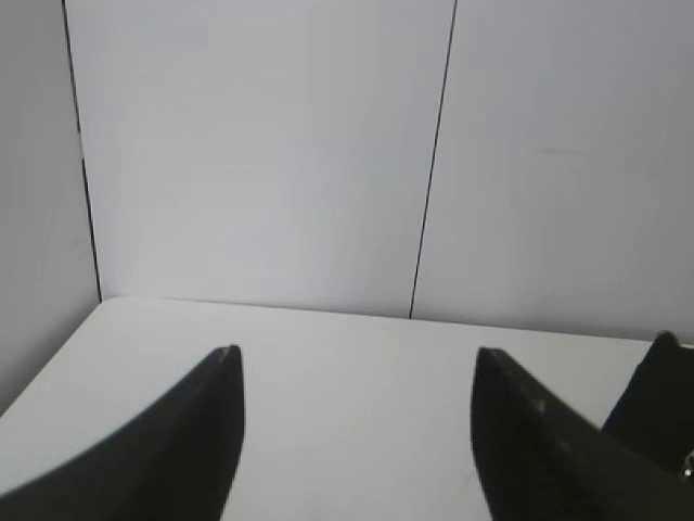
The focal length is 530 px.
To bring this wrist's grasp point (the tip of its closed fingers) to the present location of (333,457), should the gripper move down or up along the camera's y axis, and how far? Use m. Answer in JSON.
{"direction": "down", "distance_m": 0.155}

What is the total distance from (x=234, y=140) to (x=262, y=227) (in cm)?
10.9

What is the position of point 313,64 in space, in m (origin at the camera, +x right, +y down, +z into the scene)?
(-0.035, -0.188, 0.563)

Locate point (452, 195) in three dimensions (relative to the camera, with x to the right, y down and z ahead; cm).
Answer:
(12.5, -5.6, 63.2)

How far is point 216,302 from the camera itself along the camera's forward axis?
0.69 m

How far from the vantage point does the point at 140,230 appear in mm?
650

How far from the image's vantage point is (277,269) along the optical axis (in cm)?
66.7

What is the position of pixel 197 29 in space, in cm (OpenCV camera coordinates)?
(-15.3, -21.9, 55.2)

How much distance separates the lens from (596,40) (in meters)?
0.56

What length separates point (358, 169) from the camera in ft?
2.01

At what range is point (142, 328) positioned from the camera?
2.055 ft

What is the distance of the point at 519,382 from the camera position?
9.8cm

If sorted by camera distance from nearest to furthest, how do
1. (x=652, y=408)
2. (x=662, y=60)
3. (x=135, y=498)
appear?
(x=135, y=498), (x=652, y=408), (x=662, y=60)

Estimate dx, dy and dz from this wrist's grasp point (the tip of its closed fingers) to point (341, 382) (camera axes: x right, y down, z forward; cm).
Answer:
(-0.9, 11.6, 44.5)

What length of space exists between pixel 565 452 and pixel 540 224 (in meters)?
0.61

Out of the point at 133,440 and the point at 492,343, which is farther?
the point at 492,343

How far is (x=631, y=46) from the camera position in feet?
1.84

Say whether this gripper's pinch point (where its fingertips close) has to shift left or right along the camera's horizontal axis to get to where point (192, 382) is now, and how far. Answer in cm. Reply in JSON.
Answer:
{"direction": "left", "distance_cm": 3.0}

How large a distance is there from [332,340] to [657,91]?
17.84 inches

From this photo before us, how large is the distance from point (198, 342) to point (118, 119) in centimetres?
26.4

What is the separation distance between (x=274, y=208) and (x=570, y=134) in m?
0.35

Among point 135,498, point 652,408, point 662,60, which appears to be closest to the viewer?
point 135,498

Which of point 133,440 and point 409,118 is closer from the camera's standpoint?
point 133,440

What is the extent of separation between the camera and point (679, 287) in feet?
2.24

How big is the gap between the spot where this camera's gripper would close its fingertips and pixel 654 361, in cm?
33.8

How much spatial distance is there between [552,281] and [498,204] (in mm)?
131

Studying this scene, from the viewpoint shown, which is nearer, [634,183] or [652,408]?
[652,408]
